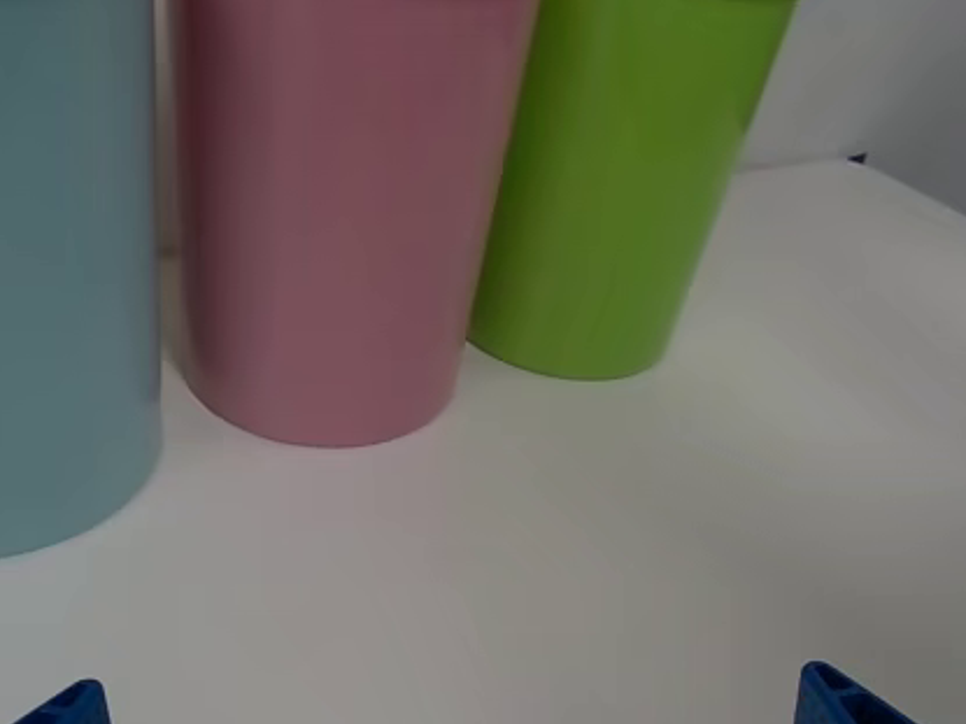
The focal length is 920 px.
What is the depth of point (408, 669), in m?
0.353
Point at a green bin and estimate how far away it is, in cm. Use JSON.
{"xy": [641, 80], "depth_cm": 42.5}
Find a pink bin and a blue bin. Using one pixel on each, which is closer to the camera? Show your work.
Pink bin: at (343, 112), depth ≈ 34.4 cm
Blue bin: at (33, 308), depth ≈ 30.8 cm
Depths: 30.8 < 34.4
Closer: blue bin
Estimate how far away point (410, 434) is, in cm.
47.1
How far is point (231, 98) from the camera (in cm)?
35.0
